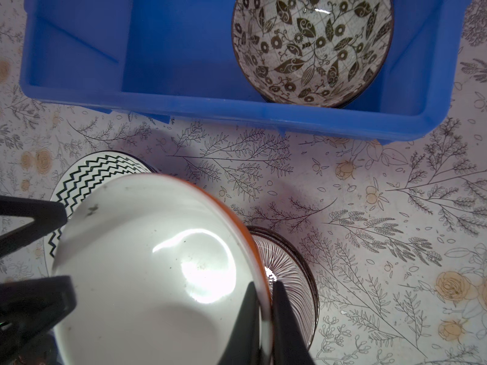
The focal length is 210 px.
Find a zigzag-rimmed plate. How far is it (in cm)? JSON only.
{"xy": [102, 166], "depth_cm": 25.1}
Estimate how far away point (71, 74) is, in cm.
23.1
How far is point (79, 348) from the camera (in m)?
0.111
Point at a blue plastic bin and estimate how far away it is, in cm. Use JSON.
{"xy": [143, 56], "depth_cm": 28.0}
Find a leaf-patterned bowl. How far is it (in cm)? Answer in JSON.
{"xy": [311, 47], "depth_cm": 19.7}
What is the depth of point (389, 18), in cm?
14.5
